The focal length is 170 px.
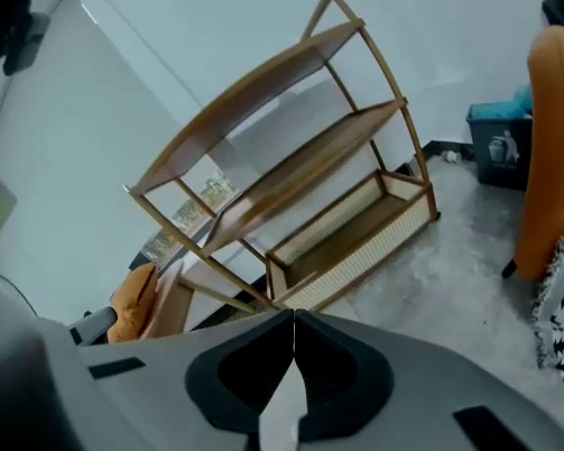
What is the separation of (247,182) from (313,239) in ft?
1.169

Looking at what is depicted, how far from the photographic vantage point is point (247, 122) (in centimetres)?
52.9

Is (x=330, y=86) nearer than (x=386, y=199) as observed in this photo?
Yes

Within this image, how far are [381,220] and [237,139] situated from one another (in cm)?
61.3

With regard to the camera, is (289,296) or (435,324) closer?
(435,324)

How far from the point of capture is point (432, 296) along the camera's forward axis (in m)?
0.338

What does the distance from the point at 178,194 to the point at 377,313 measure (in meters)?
0.944

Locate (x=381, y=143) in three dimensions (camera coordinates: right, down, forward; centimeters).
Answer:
(42.2, -35.8, 61.5)

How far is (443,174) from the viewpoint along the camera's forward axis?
0.541 m

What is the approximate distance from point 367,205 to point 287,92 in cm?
54.5

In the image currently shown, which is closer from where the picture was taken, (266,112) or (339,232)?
(266,112)

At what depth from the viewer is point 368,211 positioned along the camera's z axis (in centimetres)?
67.3

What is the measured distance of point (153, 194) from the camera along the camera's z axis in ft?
2.380

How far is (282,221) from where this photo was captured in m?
0.687

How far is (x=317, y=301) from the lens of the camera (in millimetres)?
527

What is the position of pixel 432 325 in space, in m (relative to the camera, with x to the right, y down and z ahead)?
(0.375, 0.255, 0.295)

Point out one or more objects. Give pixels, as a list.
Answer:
- shelf (297,171)

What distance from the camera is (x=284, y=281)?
655 millimetres
